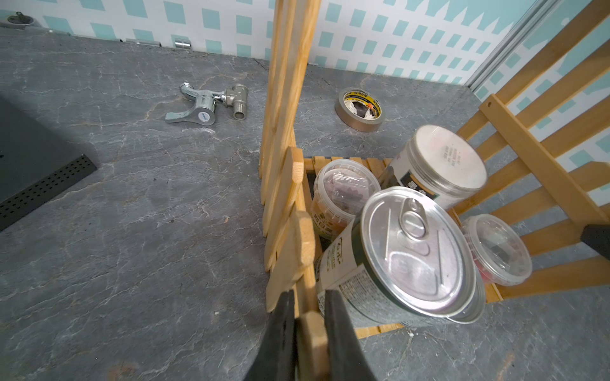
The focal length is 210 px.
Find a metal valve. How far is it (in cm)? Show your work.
Pixel: (200, 114)
Edge pixels: (205, 125), (207, 90)
Size in pixels = sqrt((207 - 205)^2 + (125 - 90)^2) = 35 px
Real size: about 5.3 cm
Depth = focal length * real size / size in pixels = 210 * 5.3 / 35 = 31.8 cm
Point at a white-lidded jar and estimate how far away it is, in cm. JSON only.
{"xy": [437, 165], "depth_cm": 20.7}
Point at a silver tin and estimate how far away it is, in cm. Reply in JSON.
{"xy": [399, 265], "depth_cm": 11.6}
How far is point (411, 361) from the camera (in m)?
0.220
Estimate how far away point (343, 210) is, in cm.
20.1
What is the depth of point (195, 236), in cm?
23.1
